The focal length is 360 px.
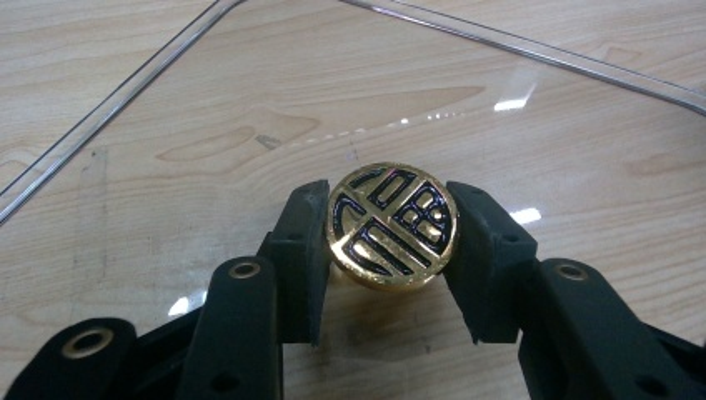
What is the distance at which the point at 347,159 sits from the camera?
5.36 inches

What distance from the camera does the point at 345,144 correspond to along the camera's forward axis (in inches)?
5.50

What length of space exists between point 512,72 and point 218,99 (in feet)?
0.420

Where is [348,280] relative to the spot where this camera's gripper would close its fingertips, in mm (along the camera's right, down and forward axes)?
(-11, 16, -9)

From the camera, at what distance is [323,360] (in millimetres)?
102

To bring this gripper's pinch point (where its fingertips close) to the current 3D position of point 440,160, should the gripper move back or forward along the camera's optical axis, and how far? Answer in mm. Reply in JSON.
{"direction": "forward", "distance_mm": 23}

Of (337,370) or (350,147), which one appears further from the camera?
(350,147)

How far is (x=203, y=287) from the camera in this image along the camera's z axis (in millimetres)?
112

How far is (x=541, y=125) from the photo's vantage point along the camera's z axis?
0.478 ft

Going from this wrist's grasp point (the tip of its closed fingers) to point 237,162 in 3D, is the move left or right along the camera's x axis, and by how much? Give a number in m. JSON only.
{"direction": "left", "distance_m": 0.053}

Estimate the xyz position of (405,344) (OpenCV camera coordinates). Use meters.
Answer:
(0.015, 0.042, 0.105)

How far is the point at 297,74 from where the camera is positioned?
0.518ft

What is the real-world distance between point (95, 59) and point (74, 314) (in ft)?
0.382

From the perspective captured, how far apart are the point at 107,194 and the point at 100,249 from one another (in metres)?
0.021

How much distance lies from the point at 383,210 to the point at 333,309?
3.8cm

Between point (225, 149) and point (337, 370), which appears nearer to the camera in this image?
point (337, 370)

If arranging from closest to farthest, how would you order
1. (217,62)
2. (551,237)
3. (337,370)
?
(337,370)
(551,237)
(217,62)

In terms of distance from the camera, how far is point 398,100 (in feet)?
0.495

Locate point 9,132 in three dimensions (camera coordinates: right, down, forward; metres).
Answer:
(-0.135, -0.027, 0.141)

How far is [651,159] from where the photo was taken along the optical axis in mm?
138

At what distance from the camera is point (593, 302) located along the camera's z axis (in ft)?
0.202

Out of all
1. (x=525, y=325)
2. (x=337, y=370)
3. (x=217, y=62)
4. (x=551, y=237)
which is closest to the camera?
(x=525, y=325)

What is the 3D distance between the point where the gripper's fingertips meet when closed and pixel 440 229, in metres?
0.028

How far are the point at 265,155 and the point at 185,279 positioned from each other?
5.1 cm

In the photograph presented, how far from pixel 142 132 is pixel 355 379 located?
12.0 centimetres

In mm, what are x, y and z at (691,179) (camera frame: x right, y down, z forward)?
(126, -8, 134)

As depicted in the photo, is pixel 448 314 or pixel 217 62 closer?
pixel 448 314
